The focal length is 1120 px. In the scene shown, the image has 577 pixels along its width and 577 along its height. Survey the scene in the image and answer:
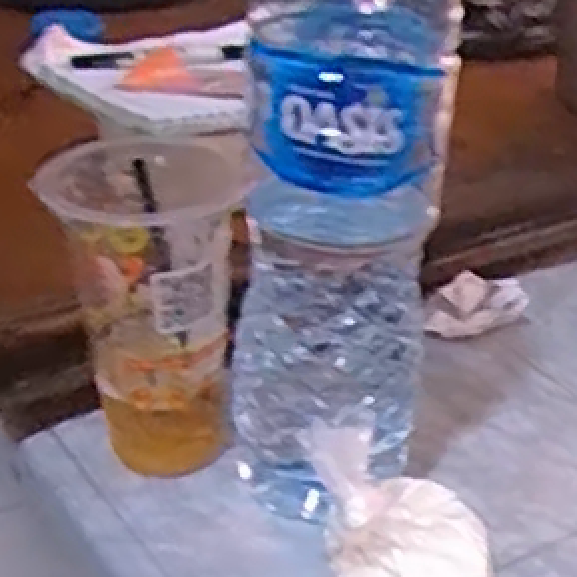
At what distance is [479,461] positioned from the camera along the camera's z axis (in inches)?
23.44

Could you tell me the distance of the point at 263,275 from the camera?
51.9cm

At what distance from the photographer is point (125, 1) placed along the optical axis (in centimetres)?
105.0

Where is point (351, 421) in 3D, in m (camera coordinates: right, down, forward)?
(0.028, 0.059, 0.494)

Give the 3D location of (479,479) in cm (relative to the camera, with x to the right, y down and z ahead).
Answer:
(10.0, 10.0, 57.9)

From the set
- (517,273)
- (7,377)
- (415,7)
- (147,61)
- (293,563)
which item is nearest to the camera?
(415,7)

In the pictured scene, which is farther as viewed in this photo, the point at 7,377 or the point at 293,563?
the point at 7,377

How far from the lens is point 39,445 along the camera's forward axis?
0.615 meters

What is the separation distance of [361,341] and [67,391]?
19.0 centimetres

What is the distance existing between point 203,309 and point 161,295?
0.080ft

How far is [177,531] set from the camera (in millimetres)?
555

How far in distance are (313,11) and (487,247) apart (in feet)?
1.023

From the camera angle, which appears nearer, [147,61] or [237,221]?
[237,221]

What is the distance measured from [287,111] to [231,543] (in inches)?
8.54

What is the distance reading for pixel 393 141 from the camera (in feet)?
1.479

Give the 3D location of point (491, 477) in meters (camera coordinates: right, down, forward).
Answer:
(0.107, 0.100, 0.583)

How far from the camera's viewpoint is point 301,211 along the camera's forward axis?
522mm

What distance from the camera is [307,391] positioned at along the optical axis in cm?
51.8

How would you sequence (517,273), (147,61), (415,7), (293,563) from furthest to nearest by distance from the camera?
1. (517,273)
2. (147,61)
3. (293,563)
4. (415,7)

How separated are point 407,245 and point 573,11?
14.09 inches

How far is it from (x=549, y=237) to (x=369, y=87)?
0.356 meters

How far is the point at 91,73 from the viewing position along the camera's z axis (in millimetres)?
687
